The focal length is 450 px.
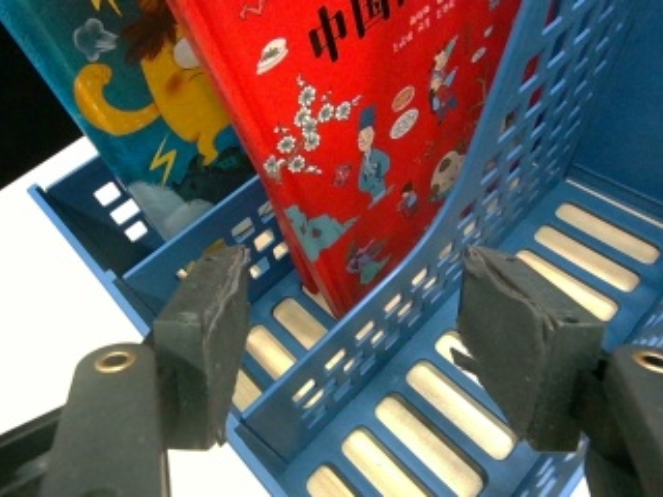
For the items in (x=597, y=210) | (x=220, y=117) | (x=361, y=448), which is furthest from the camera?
(x=597, y=210)

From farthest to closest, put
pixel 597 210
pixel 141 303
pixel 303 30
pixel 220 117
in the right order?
1. pixel 597 210
2. pixel 220 117
3. pixel 141 303
4. pixel 303 30

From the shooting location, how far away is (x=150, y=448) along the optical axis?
52 mm

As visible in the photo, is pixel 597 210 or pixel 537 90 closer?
pixel 537 90

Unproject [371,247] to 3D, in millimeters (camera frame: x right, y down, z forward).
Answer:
(20, -1, 230)

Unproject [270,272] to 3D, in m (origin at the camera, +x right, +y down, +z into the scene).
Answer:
(-0.036, 0.014, 0.265)

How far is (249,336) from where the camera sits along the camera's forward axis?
262 millimetres

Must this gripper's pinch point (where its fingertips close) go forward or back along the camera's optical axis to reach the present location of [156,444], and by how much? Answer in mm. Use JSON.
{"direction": "back", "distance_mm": 60}

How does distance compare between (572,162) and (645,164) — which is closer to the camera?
(645,164)

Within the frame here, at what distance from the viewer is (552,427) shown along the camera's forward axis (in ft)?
0.227

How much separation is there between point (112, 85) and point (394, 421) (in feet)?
0.681

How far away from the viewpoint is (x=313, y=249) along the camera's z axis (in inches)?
7.79

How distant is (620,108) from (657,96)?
0.063 ft

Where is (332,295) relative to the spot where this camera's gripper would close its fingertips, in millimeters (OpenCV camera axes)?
(-4, 15, 114)

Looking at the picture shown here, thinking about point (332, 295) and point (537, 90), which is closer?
point (537, 90)

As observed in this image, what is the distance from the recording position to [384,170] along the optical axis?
0.204m

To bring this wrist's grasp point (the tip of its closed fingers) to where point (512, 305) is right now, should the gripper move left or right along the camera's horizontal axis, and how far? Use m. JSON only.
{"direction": "right", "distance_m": 0.026}

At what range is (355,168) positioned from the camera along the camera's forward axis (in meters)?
0.188

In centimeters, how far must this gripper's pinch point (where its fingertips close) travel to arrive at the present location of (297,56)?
7.5

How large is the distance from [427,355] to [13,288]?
0.915 feet

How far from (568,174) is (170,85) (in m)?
0.249

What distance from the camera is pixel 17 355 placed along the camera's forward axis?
10.64 inches

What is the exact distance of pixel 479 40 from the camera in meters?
0.204

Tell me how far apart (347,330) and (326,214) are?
0.050 m

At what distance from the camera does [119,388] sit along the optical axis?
61 mm

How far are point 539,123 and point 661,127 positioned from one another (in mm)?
92

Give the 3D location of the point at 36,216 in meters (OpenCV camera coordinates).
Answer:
(-0.230, -0.025, 0.338)
